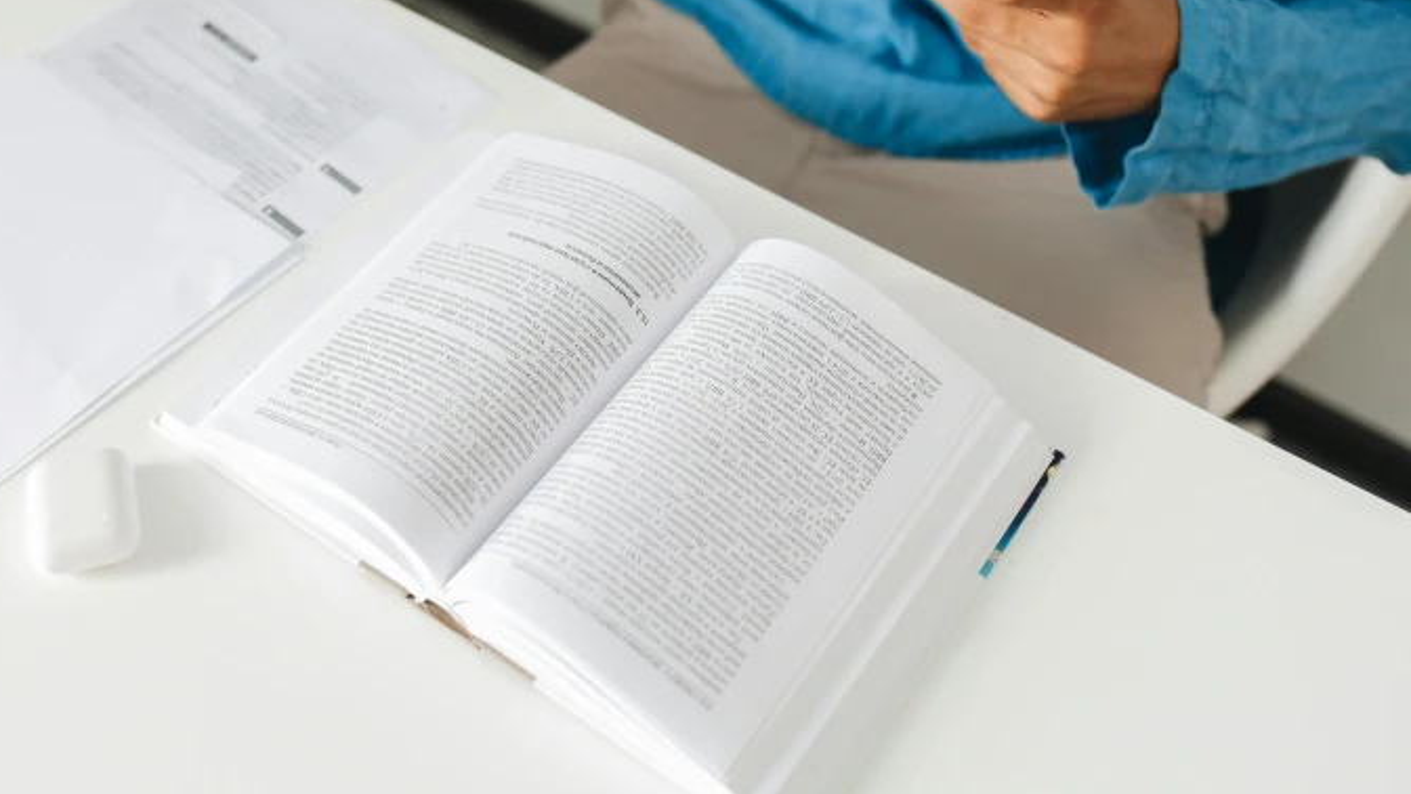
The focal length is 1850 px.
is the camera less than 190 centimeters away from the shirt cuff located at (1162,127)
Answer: yes
